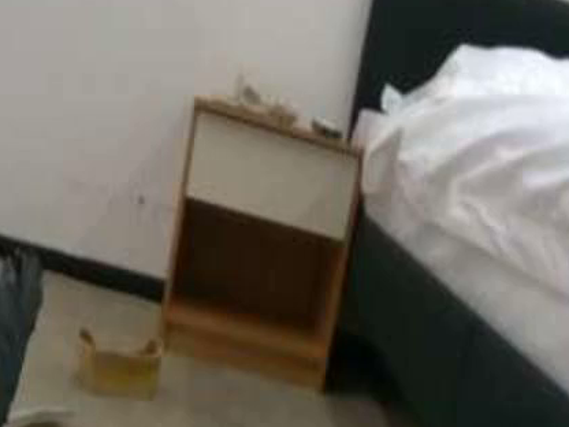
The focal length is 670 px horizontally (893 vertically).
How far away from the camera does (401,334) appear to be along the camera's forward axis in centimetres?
118.3

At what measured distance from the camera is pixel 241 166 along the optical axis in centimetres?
149.1

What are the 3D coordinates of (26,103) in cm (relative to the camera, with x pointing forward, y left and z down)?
(173.5, 67.7, -21.4)

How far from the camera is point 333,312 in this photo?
1564 mm

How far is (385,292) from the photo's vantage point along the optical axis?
4.238ft

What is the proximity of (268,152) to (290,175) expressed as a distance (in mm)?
63

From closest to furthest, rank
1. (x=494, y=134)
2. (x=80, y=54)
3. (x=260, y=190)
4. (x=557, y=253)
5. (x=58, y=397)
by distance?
1. (x=557, y=253)
2. (x=494, y=134)
3. (x=58, y=397)
4. (x=260, y=190)
5. (x=80, y=54)

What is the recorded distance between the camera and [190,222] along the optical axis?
175.8cm

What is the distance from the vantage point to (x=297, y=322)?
1728mm

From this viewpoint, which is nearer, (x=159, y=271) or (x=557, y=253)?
(x=557, y=253)

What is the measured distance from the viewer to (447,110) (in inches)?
44.79

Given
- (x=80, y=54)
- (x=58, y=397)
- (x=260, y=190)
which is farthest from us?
(x=80, y=54)

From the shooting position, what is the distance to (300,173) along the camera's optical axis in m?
1.50

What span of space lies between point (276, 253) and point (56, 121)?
640mm

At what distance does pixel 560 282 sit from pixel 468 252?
0.716 ft

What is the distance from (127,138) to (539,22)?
110.9 cm

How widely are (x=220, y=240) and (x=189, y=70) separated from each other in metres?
0.35

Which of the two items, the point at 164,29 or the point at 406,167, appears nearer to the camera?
the point at 406,167

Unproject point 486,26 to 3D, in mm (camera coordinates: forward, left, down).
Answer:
(1779, -523, -361)

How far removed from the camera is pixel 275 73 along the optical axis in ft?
5.88

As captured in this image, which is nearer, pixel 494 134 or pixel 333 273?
pixel 494 134

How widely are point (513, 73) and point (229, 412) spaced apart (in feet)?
2.57

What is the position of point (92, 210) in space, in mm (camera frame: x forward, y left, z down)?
(1776, 518, -5)
